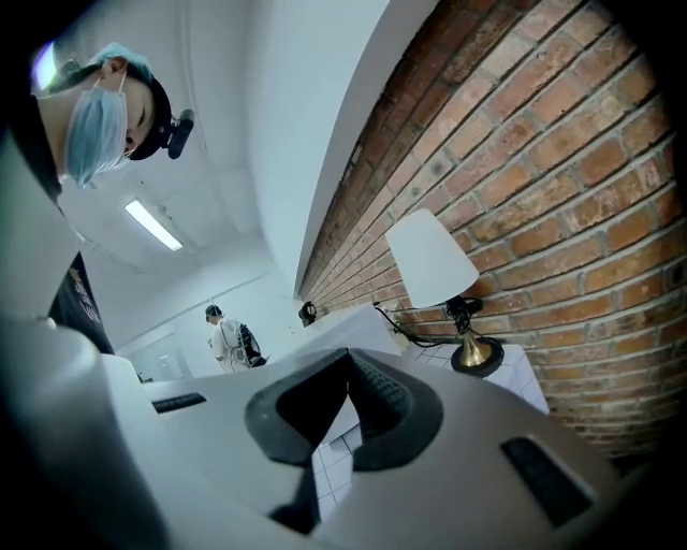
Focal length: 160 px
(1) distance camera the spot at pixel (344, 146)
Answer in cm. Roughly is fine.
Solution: 40 cm
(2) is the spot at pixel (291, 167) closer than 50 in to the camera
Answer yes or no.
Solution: yes
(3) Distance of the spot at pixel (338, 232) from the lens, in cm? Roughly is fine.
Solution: 81 cm
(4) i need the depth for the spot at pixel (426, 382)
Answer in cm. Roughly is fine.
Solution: 6 cm
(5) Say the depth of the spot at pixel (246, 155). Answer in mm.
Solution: 1541 mm
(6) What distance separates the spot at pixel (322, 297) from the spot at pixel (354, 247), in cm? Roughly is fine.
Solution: 98 cm
